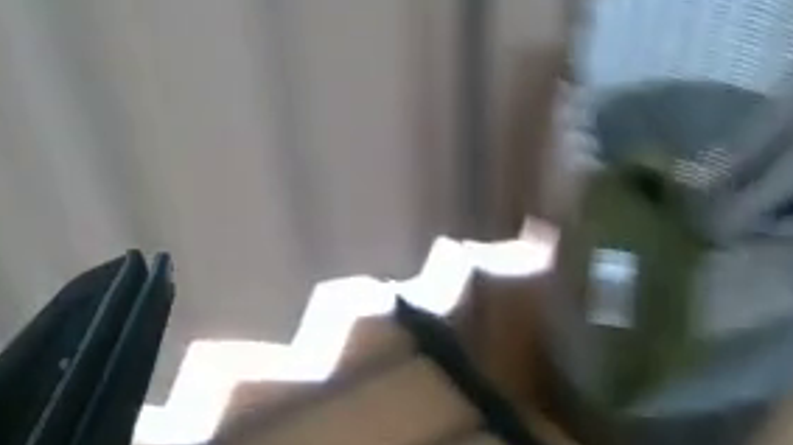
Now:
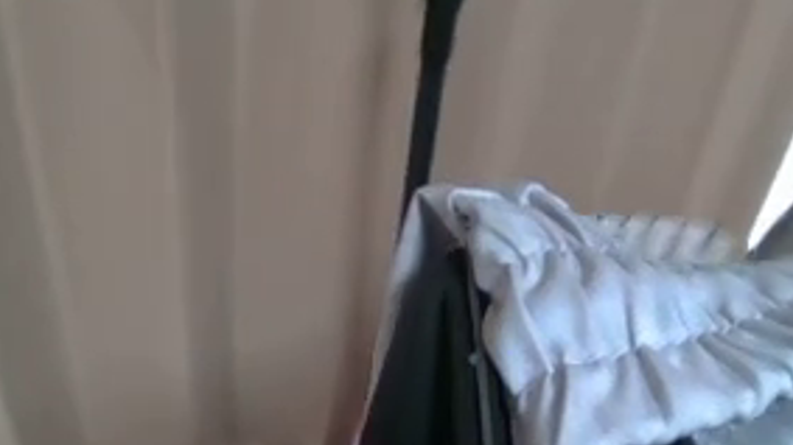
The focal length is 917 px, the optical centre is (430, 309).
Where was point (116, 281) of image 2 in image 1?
[192, 85]
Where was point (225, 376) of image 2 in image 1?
[308, 187]
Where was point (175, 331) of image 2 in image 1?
[254, 137]
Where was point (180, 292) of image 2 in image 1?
[254, 94]
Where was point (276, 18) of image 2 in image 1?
out of view
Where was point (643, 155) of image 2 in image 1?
out of view
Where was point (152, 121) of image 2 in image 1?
out of view
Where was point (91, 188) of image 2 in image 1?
out of view
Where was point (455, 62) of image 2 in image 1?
out of view
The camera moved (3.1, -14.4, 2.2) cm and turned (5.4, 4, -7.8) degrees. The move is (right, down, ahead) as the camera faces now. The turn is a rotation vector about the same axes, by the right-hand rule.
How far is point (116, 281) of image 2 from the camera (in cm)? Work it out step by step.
In image 1: (192, 85)
Lens distortion: small
Without the rotation = (192, 85) rotated by (-5.4, -4, 7.8) degrees = (155, 137)
Disparity in y = 137 − 281 = -144 px
Pixels from centre = 137 − 309 = -172 px
Depth = (focal length × move down − pixels from centre × move ahead) / disparity = (917 × (-14.4) − (-172) × 2.2) / (-144) = (-13204.8 − (-378.4)) / (-144) = -12826.4 / (-144) = 89.1 cm
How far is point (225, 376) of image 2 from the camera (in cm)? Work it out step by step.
In image 1: (308, 187)
Lens distortion: small
Without the rotation = (308, 187) rotated by (-5.4, -4, 7.8) degrees = (256, 253)
Disparity in y = 253 − 376 = -123 px
Pixels from centre = 253 − 309 = -56 px
Depth = (focal length × move down − pixels from centre × move ahead) / disparity = (917 × (-14.4) − (-56) × 2.2) / (-123) = (-13204.8 − (-123.2)) / (-123) = -13081.6 / (-123) = 106.4 cm
